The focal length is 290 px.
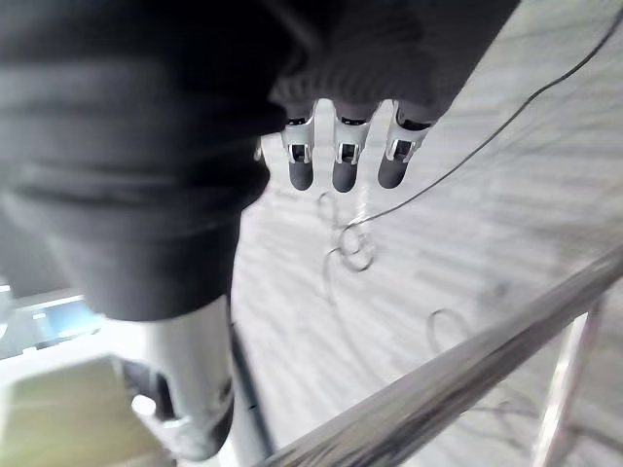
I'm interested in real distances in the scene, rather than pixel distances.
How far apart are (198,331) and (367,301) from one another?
1072mm

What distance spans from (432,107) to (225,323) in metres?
0.091

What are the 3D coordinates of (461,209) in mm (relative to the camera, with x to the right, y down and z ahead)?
(397, -90, 740)

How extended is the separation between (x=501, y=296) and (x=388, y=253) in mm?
341

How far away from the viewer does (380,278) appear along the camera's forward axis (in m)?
1.022

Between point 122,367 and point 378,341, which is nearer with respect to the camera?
point 122,367

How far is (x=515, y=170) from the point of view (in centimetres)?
62.5

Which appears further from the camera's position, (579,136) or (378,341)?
(378,341)

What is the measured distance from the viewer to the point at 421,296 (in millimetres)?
897

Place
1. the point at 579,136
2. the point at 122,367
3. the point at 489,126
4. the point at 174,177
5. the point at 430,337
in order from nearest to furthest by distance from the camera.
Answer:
1. the point at 174,177
2. the point at 122,367
3. the point at 579,136
4. the point at 489,126
5. the point at 430,337

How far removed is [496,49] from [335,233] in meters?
0.720

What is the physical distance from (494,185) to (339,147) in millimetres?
660

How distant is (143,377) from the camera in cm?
7.5

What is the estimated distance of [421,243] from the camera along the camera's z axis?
33.79 inches

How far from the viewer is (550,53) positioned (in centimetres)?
53.8

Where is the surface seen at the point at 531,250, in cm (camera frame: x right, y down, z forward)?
(48.5, 1.0, 62.7)

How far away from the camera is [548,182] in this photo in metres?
0.581

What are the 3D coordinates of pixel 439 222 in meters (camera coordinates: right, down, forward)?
(0.368, -0.063, 0.798)

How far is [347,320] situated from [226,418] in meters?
1.157

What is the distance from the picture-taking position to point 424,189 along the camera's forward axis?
817 mm

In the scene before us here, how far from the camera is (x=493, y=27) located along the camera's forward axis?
0.209 feet

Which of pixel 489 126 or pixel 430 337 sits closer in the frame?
pixel 489 126

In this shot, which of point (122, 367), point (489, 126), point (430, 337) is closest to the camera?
point (122, 367)
